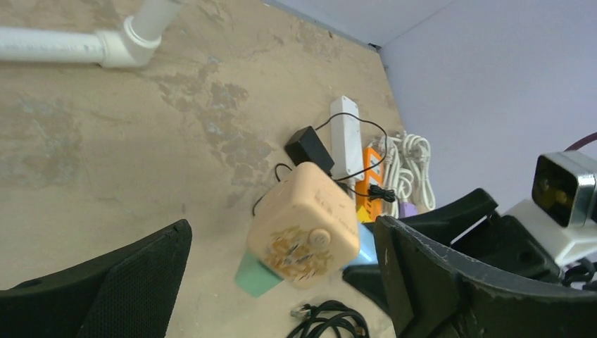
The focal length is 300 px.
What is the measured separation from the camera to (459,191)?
0.77m

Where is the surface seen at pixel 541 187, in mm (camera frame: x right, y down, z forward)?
(175, 12, 220)

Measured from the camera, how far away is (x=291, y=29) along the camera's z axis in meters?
0.56

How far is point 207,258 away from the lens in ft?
1.04

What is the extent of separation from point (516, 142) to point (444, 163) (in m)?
0.16

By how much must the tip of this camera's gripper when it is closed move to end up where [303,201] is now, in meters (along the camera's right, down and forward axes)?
(0.008, -0.007, 0.028)

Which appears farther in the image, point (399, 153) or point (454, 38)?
point (454, 38)

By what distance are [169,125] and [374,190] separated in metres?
0.34

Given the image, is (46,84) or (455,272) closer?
(455,272)

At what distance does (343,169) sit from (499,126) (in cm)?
45.0

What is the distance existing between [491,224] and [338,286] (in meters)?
0.26

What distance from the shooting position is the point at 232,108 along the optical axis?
401 mm

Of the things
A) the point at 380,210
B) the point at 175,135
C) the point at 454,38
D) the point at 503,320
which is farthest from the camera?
the point at 454,38

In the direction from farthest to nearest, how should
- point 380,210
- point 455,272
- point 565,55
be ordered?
point 565,55 > point 380,210 > point 455,272

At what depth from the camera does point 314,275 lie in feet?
0.65

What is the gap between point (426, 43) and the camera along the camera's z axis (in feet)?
2.62

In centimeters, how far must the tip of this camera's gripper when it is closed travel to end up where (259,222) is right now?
5.2

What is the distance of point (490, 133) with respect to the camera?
0.71 meters

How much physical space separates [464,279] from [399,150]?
0.58 meters

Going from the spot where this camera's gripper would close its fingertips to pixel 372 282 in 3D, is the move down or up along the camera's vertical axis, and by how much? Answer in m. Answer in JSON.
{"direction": "down", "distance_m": 0.052}

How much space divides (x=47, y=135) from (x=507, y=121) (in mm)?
813

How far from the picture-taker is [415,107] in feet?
2.71

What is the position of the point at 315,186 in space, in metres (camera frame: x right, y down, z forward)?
(0.008, 0.010, 0.194)

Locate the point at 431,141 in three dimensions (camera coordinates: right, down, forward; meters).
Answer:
(0.342, -0.079, 0.805)

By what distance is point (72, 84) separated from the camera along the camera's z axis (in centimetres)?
27.4

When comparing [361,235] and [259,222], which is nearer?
[259,222]

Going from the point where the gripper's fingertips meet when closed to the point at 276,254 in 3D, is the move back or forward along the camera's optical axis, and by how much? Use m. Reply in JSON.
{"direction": "forward", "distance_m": 0.043}
